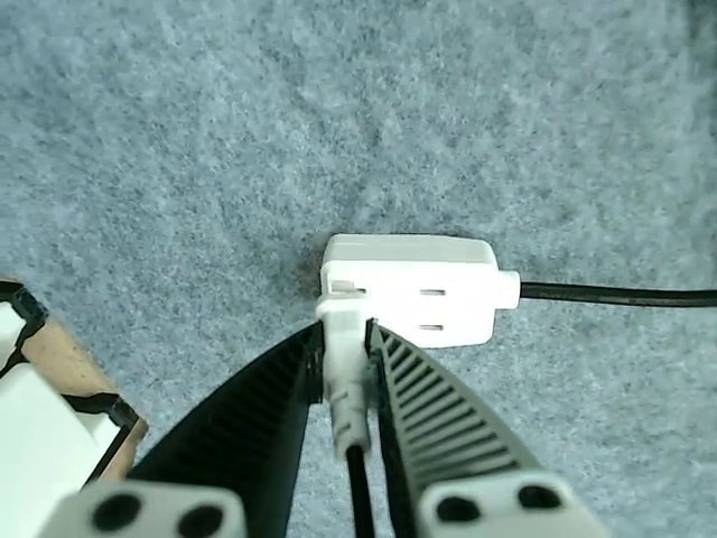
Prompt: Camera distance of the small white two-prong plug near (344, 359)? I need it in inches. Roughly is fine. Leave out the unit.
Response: 5

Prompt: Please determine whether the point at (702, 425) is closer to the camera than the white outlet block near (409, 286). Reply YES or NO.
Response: NO

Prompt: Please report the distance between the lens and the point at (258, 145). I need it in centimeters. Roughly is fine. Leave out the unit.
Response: 14

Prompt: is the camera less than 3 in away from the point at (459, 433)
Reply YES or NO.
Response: NO

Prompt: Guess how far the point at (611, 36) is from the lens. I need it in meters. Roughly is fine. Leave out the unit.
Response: 0.12

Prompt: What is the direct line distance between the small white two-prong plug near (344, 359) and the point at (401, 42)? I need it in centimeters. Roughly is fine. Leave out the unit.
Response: 8

